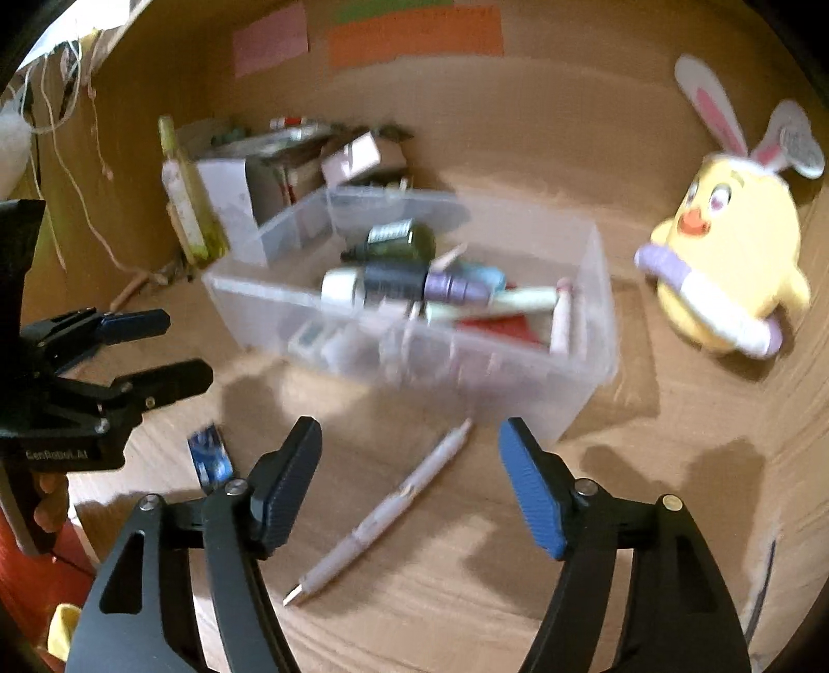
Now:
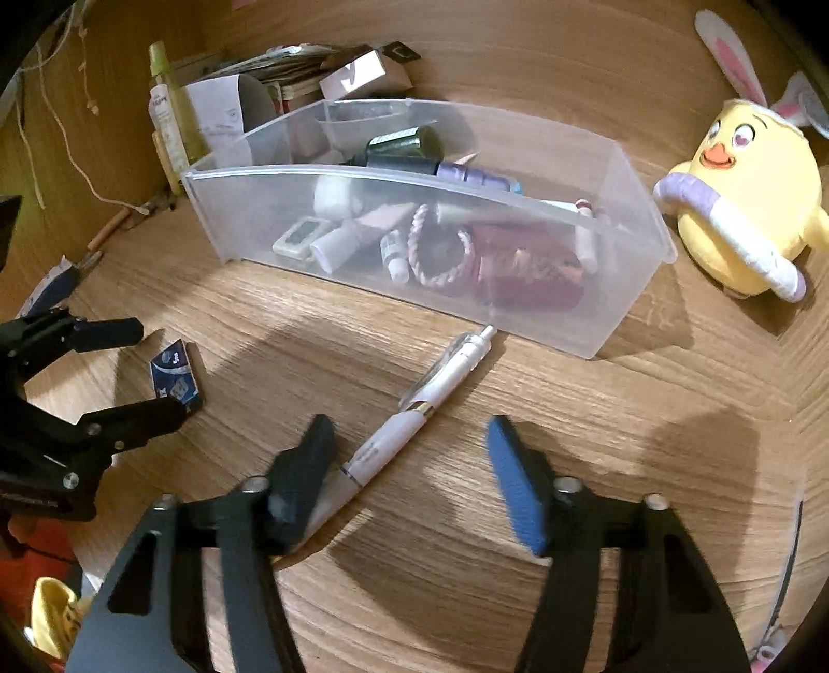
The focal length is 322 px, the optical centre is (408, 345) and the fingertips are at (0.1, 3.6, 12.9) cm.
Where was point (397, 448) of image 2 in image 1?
[390, 520]
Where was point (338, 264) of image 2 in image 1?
[343, 368]
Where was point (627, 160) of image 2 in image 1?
[601, 245]
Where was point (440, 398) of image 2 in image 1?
[425, 482]
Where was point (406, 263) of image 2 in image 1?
[399, 368]
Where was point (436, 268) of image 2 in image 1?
[424, 371]
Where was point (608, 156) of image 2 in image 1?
[585, 238]
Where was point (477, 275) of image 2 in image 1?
[458, 378]
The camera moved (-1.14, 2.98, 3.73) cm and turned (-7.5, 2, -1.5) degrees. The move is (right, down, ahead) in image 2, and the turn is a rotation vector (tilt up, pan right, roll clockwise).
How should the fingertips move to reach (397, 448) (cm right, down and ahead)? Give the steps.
Same point in image 1: (390, 520)
Lens distortion: too large to triangulate
Depth by eye ~ 11.6 cm
Right of the camera ~ -0.4 cm
Down from the camera ~ 3.9 cm
Offset = (right, down, depth) - fingertips = (-0.4, 3.9, 11.6) - (0.1, 3.6, 12.9) = (-0.5, 0.3, -1.3) cm
Would the fingertips close on that exact spot? yes
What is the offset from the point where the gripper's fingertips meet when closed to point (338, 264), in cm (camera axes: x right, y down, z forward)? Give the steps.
Same point in image 1: (343, 368)
Lens distortion: small
With the camera's turn undone = (343, 368) rotated by (7.5, -2, 1.5) degrees = (331, 324)
Shift in y = 324 - 264 = 60 px
Pixels from centre = 324 - 345 = -21 px
Depth = (focal length * move down - pixels from centre * move ahead) / shift = (322 * 2.98 - (-21) * 3.73) / 60 = (959.56 - (-78.33)) / 60 = 1037.89 / 60 = 17.3 cm
Right of the camera ~ -3.9 cm
Down from the camera ~ -4.5 cm
Offset = (right, down, depth) - fingertips = (-3.9, -4.5, 17.3) - (0.1, 3.6, 12.9) = (-4.0, -8.1, 4.4) cm
Would the fingertips close on that exact spot? no
